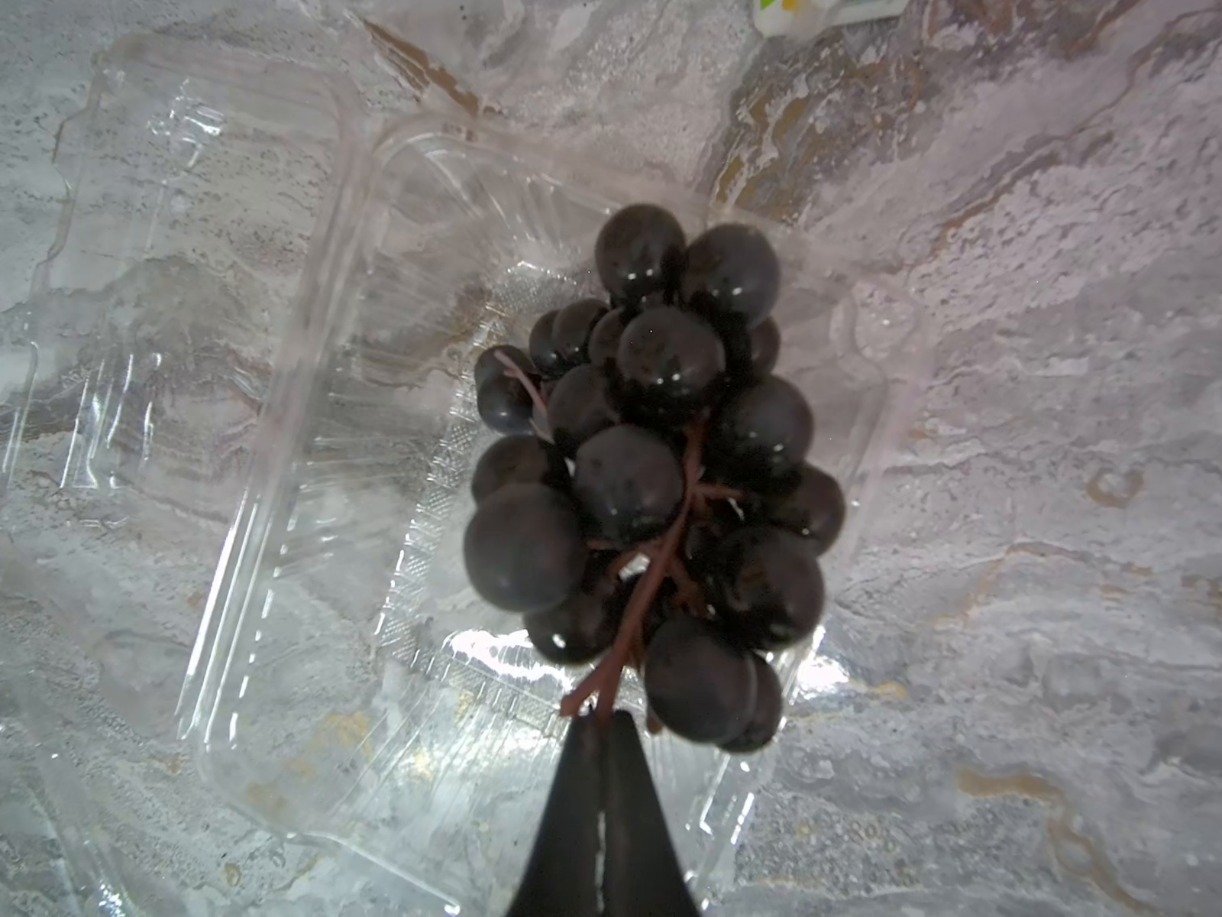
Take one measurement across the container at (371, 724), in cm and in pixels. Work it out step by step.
True size ≈ 24.9 cm
Edges: (285, 833), (540, 147)
Apparent size = √((540 - 285)² + (833 - 147)²) = 732 px
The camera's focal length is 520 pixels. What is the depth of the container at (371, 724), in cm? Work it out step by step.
Depth = focal length · true size / apparent size = 520 · 24.9 / 732 = 17.7 cm
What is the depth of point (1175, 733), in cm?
15.5
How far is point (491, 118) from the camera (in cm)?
16.8
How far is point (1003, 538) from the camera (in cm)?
15.7
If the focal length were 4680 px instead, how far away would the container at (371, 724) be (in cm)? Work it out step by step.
Depth = focal length · true size / apparent size = 4680 · 24.9 / 732 = 159.2 cm
